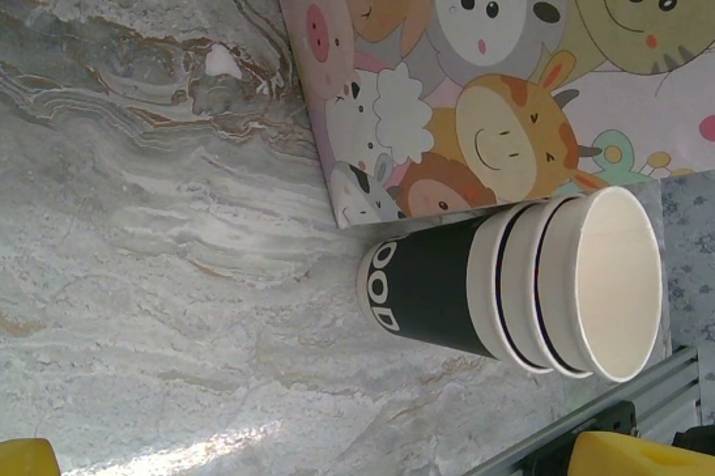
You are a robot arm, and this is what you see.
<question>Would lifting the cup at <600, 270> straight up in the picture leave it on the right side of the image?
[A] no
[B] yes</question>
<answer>B</answer>
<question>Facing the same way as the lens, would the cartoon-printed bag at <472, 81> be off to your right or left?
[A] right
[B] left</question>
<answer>A</answer>
